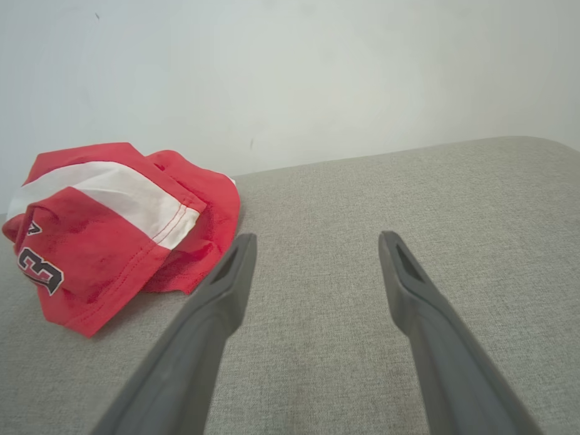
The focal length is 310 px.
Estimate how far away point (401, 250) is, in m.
0.099
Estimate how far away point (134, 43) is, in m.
0.491
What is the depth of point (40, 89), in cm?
52.1
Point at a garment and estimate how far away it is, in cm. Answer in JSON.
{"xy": [120, 226], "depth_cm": 21.8}
